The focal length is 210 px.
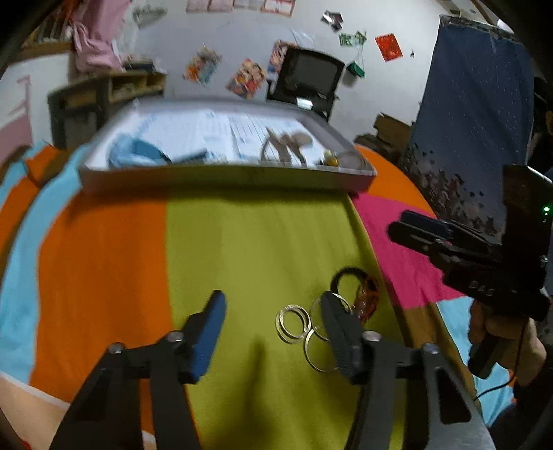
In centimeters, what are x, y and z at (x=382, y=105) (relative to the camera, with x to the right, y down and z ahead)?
(129.6, -161.0, 190.7)

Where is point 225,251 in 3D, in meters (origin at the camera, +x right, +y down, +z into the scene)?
(-0.040, 0.008, 0.178)

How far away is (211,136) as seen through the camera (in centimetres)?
26.2

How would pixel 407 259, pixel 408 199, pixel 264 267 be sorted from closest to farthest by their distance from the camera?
pixel 264 267 → pixel 407 259 → pixel 408 199

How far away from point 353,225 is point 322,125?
0.726 ft

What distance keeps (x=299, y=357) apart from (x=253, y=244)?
108 mm

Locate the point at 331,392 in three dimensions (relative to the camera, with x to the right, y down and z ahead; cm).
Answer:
(5.1, 13.1, 14.6)

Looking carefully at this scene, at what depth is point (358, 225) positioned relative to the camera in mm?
239

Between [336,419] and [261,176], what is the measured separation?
23.7 cm

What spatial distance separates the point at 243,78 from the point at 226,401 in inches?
85.12

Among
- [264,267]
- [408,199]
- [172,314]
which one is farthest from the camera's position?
[408,199]

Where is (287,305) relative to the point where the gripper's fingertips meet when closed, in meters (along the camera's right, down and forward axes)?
(0.013, 0.021, 0.050)

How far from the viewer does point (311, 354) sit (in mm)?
165

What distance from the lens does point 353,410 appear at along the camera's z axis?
138 mm

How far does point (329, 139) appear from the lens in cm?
32.7

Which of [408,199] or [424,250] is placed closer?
[424,250]

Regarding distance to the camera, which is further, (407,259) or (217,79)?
(217,79)

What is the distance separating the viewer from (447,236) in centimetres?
16.0

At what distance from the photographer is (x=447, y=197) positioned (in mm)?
756

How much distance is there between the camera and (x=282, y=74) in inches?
47.24

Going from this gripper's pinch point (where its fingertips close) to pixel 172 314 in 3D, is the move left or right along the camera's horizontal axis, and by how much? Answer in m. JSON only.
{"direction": "left", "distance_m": 0.071}

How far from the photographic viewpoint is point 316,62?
1097 millimetres

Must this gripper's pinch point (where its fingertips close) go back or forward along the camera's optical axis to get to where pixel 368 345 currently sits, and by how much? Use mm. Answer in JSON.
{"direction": "back", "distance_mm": 59}

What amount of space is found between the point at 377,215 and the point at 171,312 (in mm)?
272

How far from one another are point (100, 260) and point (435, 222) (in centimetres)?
31.5

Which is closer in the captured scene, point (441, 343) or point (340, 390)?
point (340, 390)

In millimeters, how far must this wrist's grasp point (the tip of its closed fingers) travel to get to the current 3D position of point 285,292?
57
